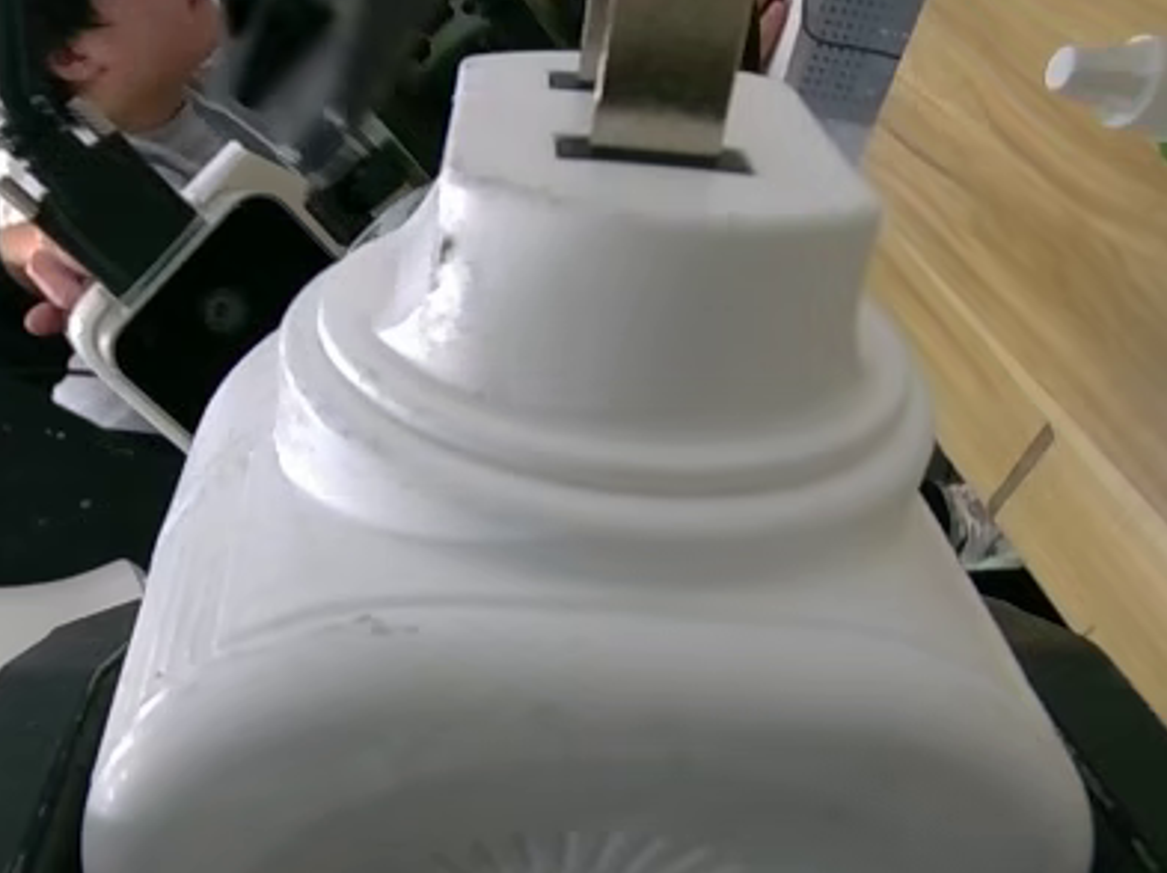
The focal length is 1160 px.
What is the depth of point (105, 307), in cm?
20.7
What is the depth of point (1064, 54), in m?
0.35
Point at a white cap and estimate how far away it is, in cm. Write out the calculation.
Pixel: (1153, 84)
Opposite edges: (1128, 125), (1136, 39)
Apparent size = √((1136 - 1128)² + (125 - 39)²) = 86 px
Actual size ≈ 2.5 cm
Depth = focal length × actual size / apparent size = 1160 × 2.5 / 86 = 33.7 cm
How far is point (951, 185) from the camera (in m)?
0.55
